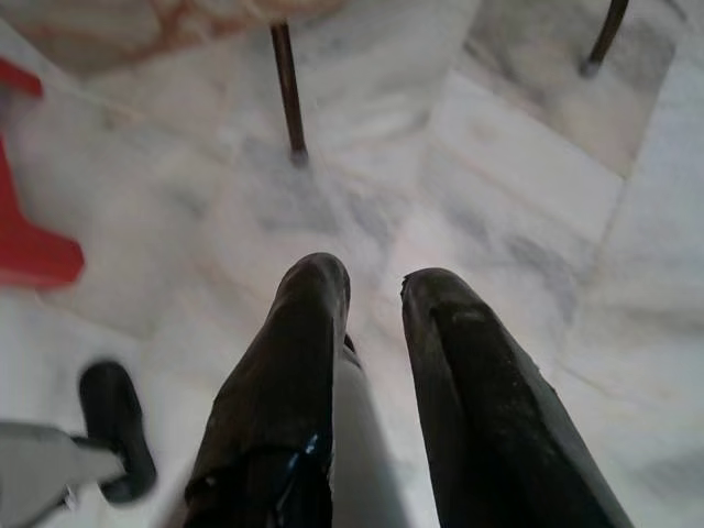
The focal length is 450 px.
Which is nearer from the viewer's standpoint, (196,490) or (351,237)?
(196,490)

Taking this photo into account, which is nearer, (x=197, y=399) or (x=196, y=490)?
(x=196, y=490)

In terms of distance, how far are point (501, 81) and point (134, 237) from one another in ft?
2.022

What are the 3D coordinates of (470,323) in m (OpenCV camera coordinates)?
(0.018, 0.010, 0.068)

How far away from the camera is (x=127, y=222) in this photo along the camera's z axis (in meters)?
0.659

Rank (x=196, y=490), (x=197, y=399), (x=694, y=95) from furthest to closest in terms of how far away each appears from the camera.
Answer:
(x=694, y=95)
(x=197, y=399)
(x=196, y=490)

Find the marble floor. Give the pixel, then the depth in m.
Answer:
(527, 187), 0.682 m

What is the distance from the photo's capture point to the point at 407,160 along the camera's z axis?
26.83 inches

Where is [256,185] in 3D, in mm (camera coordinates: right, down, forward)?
(-143, -112, 669)

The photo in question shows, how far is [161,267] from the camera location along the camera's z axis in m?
0.649

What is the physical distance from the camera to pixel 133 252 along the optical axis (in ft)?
2.138

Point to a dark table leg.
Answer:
[286,92]

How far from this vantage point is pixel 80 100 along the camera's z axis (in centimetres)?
68.9

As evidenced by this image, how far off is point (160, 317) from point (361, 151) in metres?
0.387

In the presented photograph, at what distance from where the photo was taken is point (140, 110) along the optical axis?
2.242 feet

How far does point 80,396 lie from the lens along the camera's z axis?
612 mm

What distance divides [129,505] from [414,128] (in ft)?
2.207

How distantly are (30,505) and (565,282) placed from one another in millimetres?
685

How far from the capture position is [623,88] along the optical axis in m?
0.708
